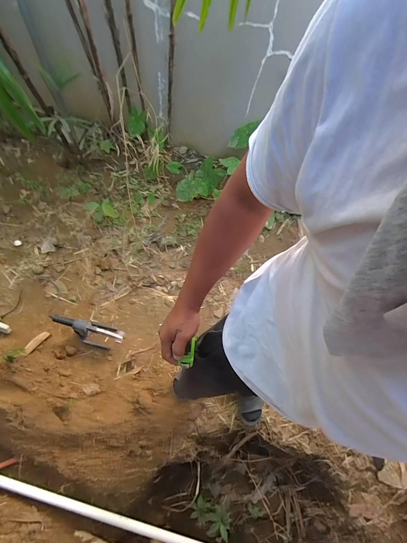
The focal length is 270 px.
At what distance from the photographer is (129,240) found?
5.018ft

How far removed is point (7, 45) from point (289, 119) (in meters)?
1.545

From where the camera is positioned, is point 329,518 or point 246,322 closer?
point 246,322

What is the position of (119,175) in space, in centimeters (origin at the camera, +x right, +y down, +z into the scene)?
(-57.6, -64.3, 180.6)

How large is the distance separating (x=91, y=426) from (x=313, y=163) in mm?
1226

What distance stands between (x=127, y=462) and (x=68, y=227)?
4.167ft

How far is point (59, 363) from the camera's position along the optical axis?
1.164 m

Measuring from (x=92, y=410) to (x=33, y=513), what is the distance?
1.360ft

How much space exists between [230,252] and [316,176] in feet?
0.857

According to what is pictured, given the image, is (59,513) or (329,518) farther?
(329,518)

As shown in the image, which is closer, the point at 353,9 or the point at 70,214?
the point at 353,9

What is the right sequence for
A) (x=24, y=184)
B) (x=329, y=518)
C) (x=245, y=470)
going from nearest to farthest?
(x=329, y=518), (x=245, y=470), (x=24, y=184)

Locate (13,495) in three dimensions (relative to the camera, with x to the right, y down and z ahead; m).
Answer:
(-0.753, 0.889, 0.984)

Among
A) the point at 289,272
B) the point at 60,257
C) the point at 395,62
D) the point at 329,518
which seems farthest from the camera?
the point at 60,257

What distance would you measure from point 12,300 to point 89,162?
109.5 cm

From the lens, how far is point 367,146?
17.7 centimetres

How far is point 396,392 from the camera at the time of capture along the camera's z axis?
0.772ft

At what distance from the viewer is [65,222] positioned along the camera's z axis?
158.7 cm

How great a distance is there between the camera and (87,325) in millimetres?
1165

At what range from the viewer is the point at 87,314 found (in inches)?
51.96

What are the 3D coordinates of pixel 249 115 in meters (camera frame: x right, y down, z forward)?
(0.279, -0.960, 1.700)

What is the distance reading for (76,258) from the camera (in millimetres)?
1476

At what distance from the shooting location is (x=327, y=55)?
183 mm
